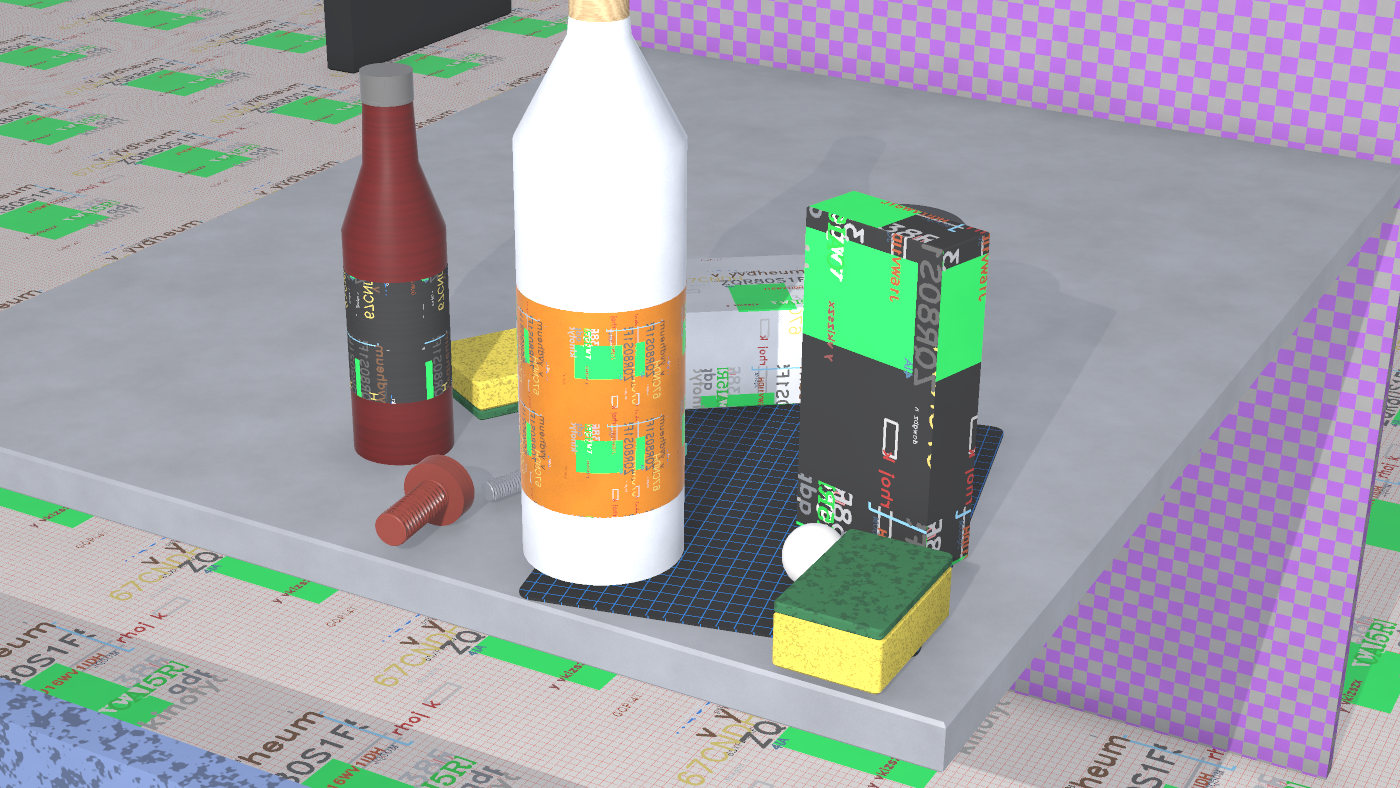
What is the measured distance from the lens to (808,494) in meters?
1.20

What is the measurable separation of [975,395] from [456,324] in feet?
1.53

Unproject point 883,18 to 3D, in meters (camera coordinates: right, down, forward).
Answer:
(0.170, -0.347, 2.012)

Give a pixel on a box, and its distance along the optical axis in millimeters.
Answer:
(890,371), 1131 millimeters

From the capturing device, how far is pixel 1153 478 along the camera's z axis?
1287 mm

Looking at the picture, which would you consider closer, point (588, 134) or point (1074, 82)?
point (588, 134)

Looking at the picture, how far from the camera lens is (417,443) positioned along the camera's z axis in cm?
128.1

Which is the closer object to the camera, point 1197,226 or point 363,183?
point 363,183

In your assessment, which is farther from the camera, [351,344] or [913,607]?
[351,344]

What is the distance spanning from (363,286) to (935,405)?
1.127 ft

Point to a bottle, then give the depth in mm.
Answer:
(601, 309), 1087 mm

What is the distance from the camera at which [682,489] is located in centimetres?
116.6

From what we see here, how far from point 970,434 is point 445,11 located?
3505mm

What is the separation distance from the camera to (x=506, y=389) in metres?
1.34

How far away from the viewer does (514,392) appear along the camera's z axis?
1.35m

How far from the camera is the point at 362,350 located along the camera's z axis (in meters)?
1.26

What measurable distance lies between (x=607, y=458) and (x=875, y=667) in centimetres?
18.0

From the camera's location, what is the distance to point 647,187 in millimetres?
1068

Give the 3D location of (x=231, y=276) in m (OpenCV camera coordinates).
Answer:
(-0.336, -0.084, 1.563)
